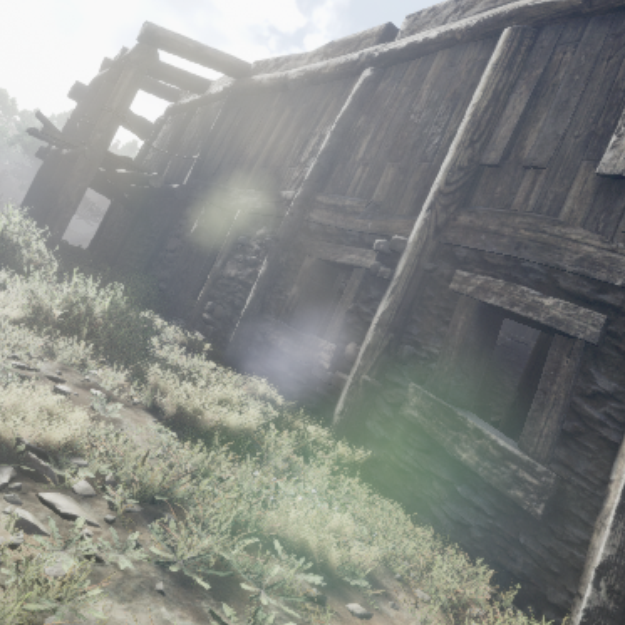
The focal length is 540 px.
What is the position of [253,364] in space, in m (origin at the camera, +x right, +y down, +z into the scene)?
(-0.79, 0.65, 6.96)

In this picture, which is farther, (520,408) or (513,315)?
(520,408)

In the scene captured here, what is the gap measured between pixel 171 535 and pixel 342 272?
15402 mm

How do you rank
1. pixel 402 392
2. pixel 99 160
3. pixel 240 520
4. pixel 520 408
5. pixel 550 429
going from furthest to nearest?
pixel 99 160, pixel 520 408, pixel 402 392, pixel 550 429, pixel 240 520

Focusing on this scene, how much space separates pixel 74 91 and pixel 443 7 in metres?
12.5

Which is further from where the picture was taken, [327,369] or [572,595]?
[327,369]

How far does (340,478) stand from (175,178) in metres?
9.70

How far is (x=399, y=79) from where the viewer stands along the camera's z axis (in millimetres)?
7029

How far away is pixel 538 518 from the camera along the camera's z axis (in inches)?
151

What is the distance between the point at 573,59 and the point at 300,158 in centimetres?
404

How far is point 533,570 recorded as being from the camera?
380cm

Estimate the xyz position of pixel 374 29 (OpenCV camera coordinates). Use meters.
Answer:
(0.92, -4.35, 8.03)

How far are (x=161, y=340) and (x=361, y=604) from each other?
506 cm

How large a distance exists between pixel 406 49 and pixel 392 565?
627 cm

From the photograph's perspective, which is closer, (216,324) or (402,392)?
(402,392)

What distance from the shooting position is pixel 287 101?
939cm

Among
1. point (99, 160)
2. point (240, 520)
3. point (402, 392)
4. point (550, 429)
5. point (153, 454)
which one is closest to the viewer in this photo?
point (240, 520)

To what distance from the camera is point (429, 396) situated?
475cm

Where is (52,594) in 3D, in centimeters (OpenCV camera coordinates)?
(-83, 89, 170)

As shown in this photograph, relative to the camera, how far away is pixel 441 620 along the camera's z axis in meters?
3.04

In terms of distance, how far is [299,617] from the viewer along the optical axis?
7.29 feet

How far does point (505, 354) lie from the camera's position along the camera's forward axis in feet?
50.1

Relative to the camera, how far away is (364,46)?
26.4 ft
